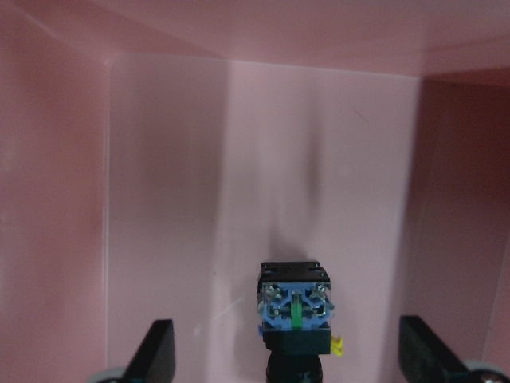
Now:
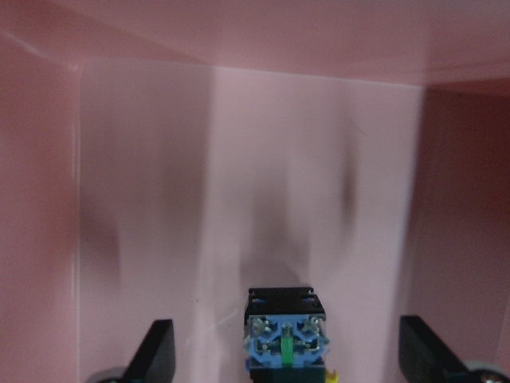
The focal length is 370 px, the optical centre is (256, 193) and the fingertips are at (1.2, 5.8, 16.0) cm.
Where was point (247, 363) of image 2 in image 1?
[260, 328]
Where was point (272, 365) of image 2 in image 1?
[283, 327]
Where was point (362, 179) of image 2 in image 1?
[365, 164]
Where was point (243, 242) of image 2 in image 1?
[256, 220]
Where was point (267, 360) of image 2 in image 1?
[279, 323]
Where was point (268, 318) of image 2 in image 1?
[279, 286]
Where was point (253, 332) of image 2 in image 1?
[265, 298]
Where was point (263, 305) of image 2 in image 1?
[274, 275]
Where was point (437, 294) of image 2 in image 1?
[434, 273]
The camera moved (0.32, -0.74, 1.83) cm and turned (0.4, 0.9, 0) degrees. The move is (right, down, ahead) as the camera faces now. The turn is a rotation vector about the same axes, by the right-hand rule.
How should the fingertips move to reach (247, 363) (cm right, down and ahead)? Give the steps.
Same point in image 1: (260, 328)
Lens distortion: small
Corrected for the turn = (260, 328) rotated by (-0.4, -0.9, 0) degrees = (254, 331)
Shift in y = 331 - 363 = -32 px
Pixels from centre = 331 - 193 = 138 px
Depth = (focal length * move down - pixels from centre * move ahead) / shift = (370 * (-0.74) - 138 * 1.83) / (-32) = (-273.8 - 252.54) / (-32) = -526.34 / (-32) = 16.4 cm
Right of the camera = (x - centre x) * depth / focal length = (247 - 256) * 16.4 / 370 = -0.4 cm
Down from the camera = (y - centre y) * depth / focal length = (363 - 193) * 16.4 / 370 = 7.5 cm
Offset = (right, down, depth) - fingertips = (-0.4, 7.5, 16.4) - (1.2, 5.8, 16.0) = (-1.6, 1.7, 0.4) cm
Would closing now pinch that exact spot? no
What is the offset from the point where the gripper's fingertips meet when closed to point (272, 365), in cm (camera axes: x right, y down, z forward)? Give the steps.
Same point in image 1: (283, 327)
Lens distortion: small
Corrected for the turn = (283, 327) rotated by (-0.4, -0.9, 0) degrees = (277, 330)
Shift in y = 330 - 365 = -35 px
Pixels from centre = 330 - 193 = 137 px
Depth = (focal length * move down - pixels from centre * move ahead) / shift = (370 * (-0.74) - 137 * 1.83) / (-35) = (-273.8 - 250.71) / (-35) = -524.51 / (-35) = 15.0 cm
Right of the camera = (x - centre x) * depth / focal length = (272 - 256) * 15.0 / 370 = 0.6 cm
Down from the camera = (y - centre y) * depth / focal length = (365 - 193) * 15.0 / 370 = 7.0 cm
Offset = (right, down, depth) - fingertips = (0.6, 7.0, 15.0) - (1.2, 5.8, 16.0) = (-0.6, 1.2, -1.0) cm
Would closing now pinch that exact spot? maybe
